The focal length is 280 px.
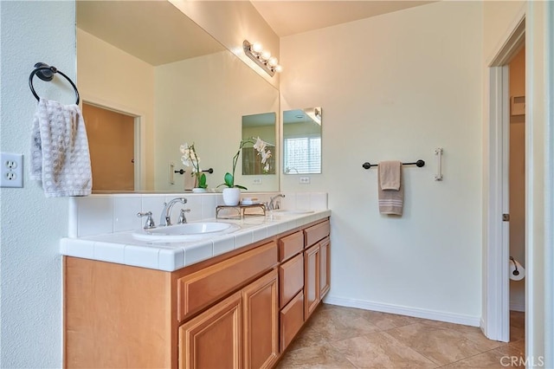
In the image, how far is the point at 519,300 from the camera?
89.4 inches

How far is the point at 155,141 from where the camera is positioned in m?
1.47

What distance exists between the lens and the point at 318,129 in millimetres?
2551

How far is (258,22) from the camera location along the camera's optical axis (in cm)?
237

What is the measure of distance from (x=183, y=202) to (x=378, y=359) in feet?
4.87

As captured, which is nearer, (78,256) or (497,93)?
(78,256)

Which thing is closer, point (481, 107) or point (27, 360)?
point (27, 360)

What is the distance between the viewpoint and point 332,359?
1685 mm

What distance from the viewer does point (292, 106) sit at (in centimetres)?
268

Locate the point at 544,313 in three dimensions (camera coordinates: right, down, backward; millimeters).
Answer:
(1015, 492, -1061)

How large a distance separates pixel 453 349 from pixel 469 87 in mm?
1831

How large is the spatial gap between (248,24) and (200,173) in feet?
4.32

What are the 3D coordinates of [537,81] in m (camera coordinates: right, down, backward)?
(1.04, -0.41, -1.12)

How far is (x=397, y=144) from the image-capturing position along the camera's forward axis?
2289 mm

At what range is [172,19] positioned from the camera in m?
1.55

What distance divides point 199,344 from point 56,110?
2.98ft

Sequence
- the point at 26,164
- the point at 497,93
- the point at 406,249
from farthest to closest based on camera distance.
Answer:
the point at 406,249 > the point at 497,93 > the point at 26,164

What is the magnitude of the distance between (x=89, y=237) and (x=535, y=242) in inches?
68.7

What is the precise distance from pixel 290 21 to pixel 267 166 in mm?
1297

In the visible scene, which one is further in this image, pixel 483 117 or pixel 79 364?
pixel 483 117

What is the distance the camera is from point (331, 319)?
2.21 metres

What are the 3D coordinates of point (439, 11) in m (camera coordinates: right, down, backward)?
(1.27, -1.35, -2.19)

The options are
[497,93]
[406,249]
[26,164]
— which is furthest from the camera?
[406,249]
